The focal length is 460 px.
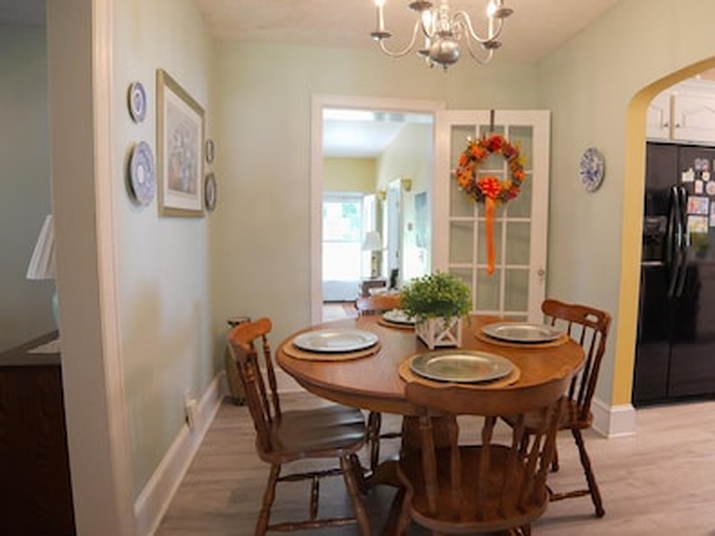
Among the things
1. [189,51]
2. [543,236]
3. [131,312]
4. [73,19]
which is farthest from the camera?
[543,236]

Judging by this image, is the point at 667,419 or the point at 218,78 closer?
the point at 667,419

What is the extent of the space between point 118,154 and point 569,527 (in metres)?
2.28

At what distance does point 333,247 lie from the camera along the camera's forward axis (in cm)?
863

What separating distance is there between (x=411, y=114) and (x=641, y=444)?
265 centimetres

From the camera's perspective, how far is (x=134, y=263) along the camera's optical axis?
1883mm

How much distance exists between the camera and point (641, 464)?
2267mm

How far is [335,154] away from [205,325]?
575cm

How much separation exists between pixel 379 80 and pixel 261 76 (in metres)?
0.83

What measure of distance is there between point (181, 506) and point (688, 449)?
265cm

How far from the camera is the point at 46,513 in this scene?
6.31 feet

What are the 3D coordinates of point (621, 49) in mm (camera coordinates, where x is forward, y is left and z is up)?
(2413, -1510, 1241)

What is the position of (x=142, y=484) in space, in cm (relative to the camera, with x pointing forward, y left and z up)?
(196, 83, -86)

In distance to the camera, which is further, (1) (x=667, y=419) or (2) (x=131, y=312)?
(1) (x=667, y=419)

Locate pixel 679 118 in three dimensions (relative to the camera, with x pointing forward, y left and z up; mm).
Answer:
(2812, -2175, 1007)

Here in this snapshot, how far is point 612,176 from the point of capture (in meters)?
2.53

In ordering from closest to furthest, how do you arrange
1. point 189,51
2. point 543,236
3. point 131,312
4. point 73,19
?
point 73,19 < point 131,312 < point 189,51 < point 543,236

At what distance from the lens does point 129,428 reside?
1.82 m

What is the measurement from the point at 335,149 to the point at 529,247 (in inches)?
201

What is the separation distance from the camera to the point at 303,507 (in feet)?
6.85

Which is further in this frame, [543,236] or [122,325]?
[543,236]

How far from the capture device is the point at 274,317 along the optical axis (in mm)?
3464

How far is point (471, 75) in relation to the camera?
3329 millimetres
